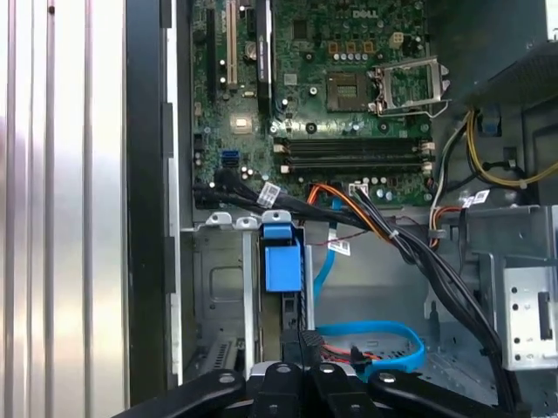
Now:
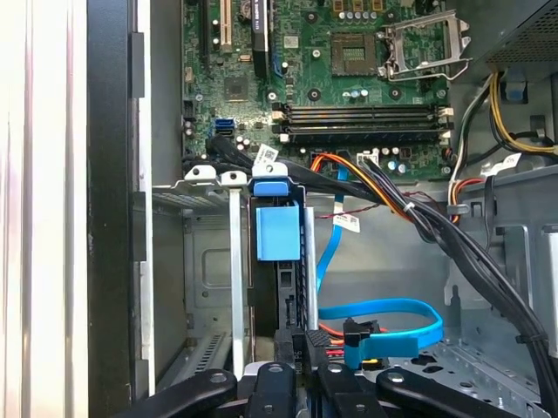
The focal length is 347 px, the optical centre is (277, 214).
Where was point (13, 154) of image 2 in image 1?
[35, 179]
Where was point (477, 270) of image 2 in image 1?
[449, 293]
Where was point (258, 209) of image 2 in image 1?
[267, 248]
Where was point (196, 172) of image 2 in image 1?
[215, 218]
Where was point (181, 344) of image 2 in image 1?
[193, 352]
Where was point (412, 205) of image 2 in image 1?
[397, 232]
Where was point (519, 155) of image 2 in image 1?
[487, 191]
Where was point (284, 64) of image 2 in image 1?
[284, 101]
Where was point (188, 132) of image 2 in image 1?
[198, 163]
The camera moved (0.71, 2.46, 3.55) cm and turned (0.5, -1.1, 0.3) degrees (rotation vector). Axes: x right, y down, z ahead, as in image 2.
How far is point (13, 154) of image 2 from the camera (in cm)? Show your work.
In image 1: (35, 179)
Lens distortion: small
With the camera's turn undone = (35, 179) rotated by (-0.5, 1.1, -0.3) degrees = (45, 184)
Disparity in x = 45 − 13 = 32 px
Pixels from centre = 45 − 277 = -232 px
Depth = (focal length × move right − pixels from centre × move ahead) / disparity = (347 × 0.71 − (-232) × 3.55) / 32 = (246.37 − (-823.6)) / 32 = 1069.97 / 32 = 33.4 cm
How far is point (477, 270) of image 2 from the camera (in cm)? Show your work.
In image 1: (449, 293)
Lens distortion: small
With the camera's turn undone = (449, 293) rotated by (-0.5, 1.1, -0.3) degrees = (458, 296)
Disparity in y = 296 − 270 = 26 px
Pixels from centre = 296 − 214 = 82 px
Depth = (focal length × move down − pixels from centre × move ahead) / disparity = (347 × 2.46 − 82 × 3.55) / 26 = (853.62 − 291.1) / 26 = 562.52 / 26 = 21.6 cm
